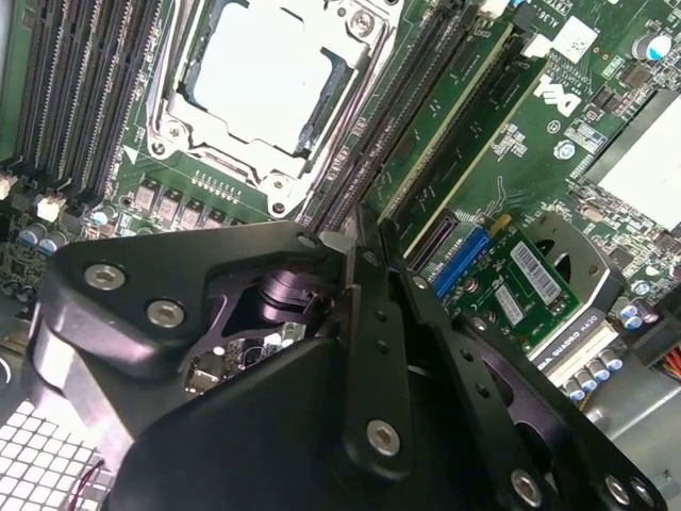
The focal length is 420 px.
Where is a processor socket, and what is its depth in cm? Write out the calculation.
Position in the image: (275, 77)
Endpoints: (185, 32), (352, 116)
Apparent span = √((352 - 185)² + (116 - 32)²) = 187 px
Physical span ≈ 6.8 cm
Depth = focal length × physical span / apparent span = 420 × 6.8 / 187 = 15.3 cm
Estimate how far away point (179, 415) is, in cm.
6.1
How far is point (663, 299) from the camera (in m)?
0.211
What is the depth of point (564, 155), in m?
0.175
